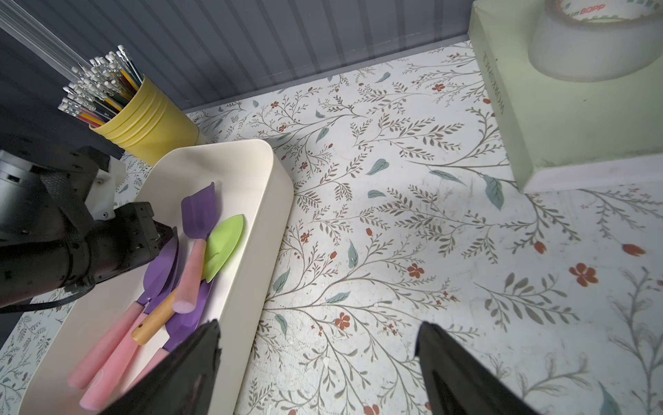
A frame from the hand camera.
In the pointing direction, the distance still to close between the jaws and the green blade at x=224, y=238 is 22.5 centimetres.
In the pointing direction, the distance still to close between the jaws and the purple shovel at x=183, y=323 is 14.5 centimetres.
The green blade at x=224, y=238 lies to the gripper's left.
The left-right offset of the purple shovel at x=183, y=323 with respect to the end effector is 18.4 centimetres left.
